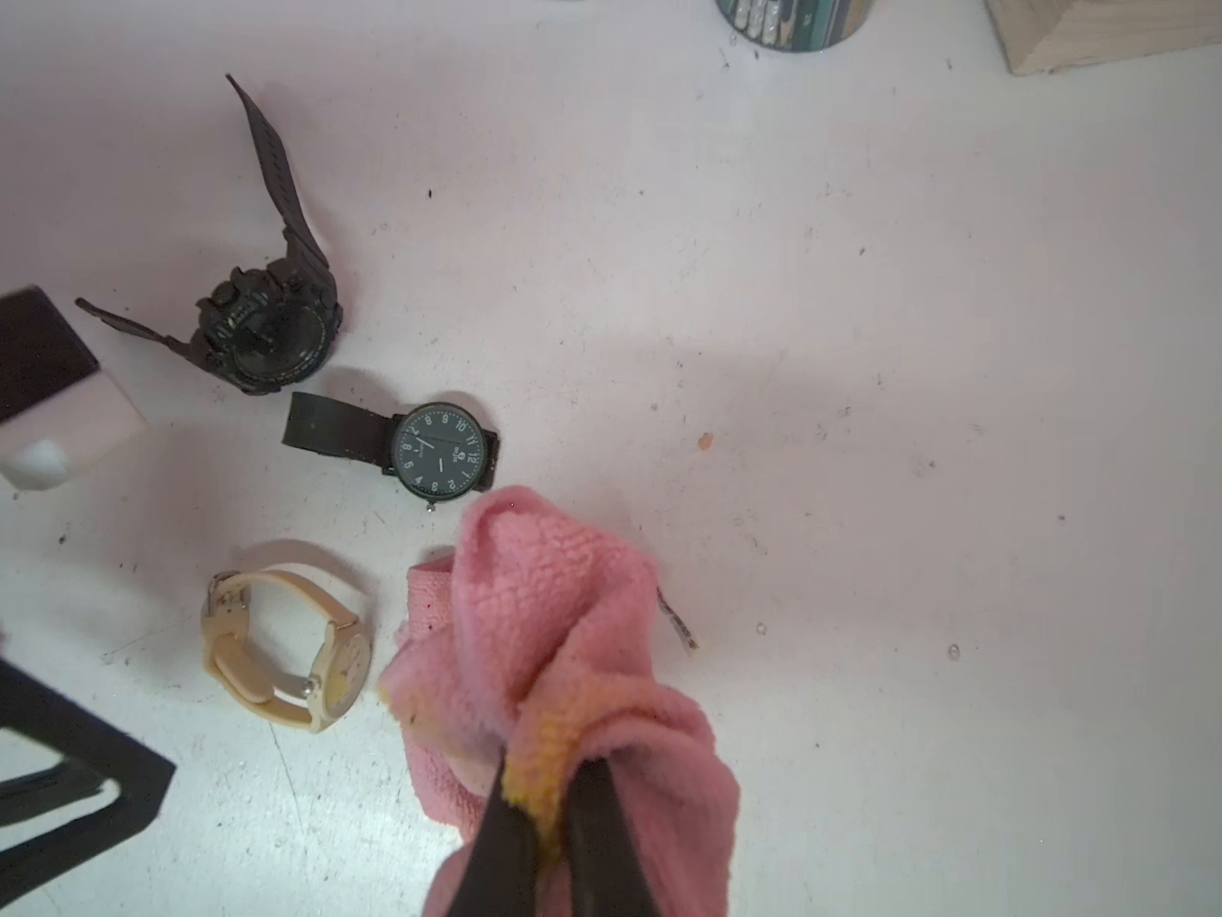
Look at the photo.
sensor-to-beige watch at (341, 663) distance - 201 mm.
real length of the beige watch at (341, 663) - 74 mm.
